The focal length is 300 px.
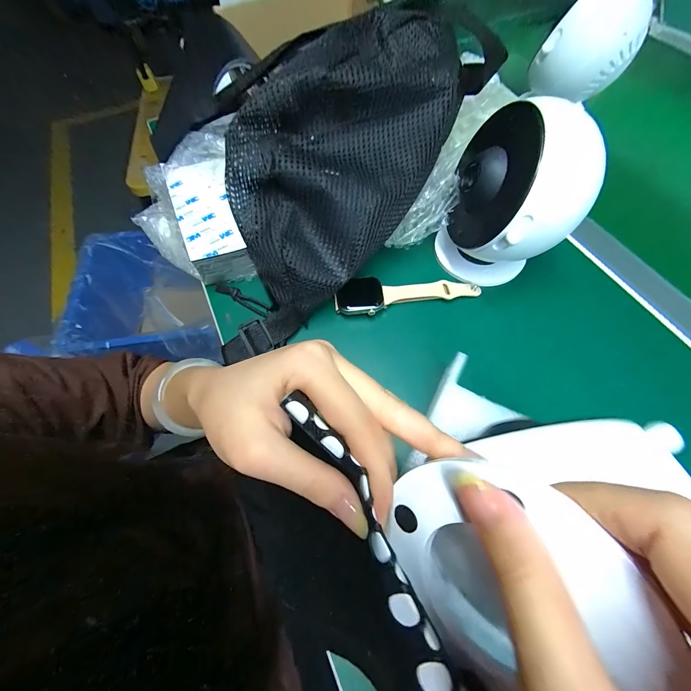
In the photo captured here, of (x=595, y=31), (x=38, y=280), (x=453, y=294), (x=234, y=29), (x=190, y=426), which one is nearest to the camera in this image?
(x=190, y=426)

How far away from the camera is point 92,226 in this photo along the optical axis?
85.7cm

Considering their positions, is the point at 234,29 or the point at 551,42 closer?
the point at 551,42

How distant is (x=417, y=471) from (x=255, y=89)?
244 mm

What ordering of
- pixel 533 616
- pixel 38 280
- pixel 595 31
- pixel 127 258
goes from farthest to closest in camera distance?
pixel 127 258 > pixel 38 280 > pixel 595 31 > pixel 533 616

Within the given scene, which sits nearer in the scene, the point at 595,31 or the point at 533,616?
the point at 533,616

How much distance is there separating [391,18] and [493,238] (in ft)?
0.588

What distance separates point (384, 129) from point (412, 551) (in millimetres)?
267

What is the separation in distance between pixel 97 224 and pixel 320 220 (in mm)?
973

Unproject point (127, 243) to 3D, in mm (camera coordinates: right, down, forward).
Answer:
(-698, -326, 946)

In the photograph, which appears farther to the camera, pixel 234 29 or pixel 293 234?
pixel 234 29

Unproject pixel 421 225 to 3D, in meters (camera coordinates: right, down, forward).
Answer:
(0.067, -0.105, 0.259)

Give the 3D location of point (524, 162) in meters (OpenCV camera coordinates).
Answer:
(0.115, -0.118, 0.190)

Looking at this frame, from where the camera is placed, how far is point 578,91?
34.0cm

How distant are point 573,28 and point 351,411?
1.535 ft

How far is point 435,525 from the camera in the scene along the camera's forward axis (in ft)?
0.345

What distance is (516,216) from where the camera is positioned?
0.639 feet

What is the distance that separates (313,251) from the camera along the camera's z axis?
22.2 cm

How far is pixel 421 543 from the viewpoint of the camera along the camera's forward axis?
10.9cm

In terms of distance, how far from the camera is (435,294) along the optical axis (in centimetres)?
26.6

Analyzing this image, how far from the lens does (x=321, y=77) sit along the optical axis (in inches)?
7.63

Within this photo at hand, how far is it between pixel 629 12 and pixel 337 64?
333 mm

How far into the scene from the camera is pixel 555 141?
0.183 meters
